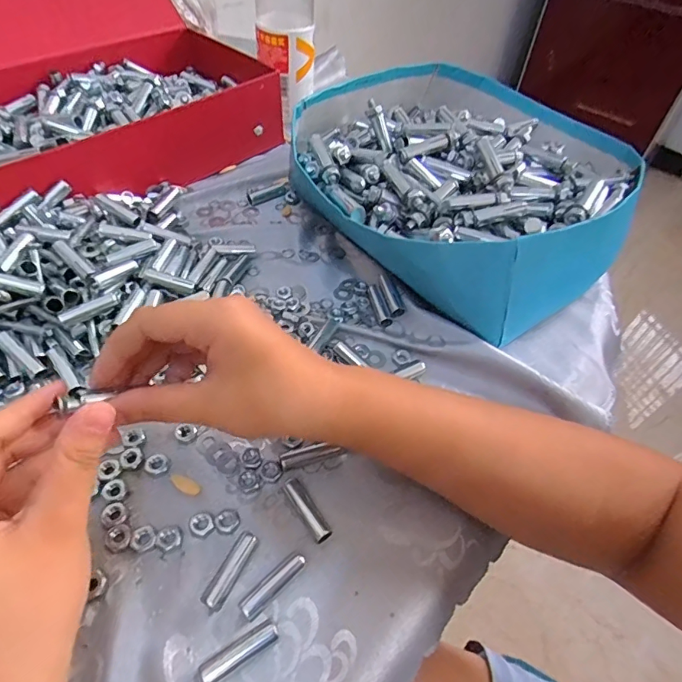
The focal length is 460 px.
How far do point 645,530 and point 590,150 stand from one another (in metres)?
0.35

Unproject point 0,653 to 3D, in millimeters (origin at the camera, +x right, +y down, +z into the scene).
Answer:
(-120, 110, 162)

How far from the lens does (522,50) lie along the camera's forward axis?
1.80m

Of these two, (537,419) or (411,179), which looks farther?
(411,179)

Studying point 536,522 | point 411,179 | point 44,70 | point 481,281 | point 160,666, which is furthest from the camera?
point 44,70

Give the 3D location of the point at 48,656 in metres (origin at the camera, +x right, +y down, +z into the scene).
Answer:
(-0.111, 0.119, 0.173)

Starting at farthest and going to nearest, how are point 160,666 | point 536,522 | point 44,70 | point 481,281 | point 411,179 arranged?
point 44,70 > point 411,179 > point 481,281 > point 536,522 > point 160,666

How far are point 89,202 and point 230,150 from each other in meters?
0.16

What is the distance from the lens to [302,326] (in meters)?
0.36

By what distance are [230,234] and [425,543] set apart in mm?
310

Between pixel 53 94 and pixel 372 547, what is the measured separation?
0.51 metres

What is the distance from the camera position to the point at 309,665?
22.8cm

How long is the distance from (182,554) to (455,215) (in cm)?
28.5

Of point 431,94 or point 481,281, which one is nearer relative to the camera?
point 481,281

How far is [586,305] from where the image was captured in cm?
41.0

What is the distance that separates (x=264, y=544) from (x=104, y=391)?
122mm

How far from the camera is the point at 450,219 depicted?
0.34 m

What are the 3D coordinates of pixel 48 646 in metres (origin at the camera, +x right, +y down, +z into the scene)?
(-0.111, 0.116, 0.174)

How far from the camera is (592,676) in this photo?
0.87 metres

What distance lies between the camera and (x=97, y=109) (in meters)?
0.44

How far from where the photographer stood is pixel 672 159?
7.409 feet

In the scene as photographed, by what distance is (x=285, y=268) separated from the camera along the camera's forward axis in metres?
0.41

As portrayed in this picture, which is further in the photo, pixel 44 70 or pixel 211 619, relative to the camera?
pixel 44 70
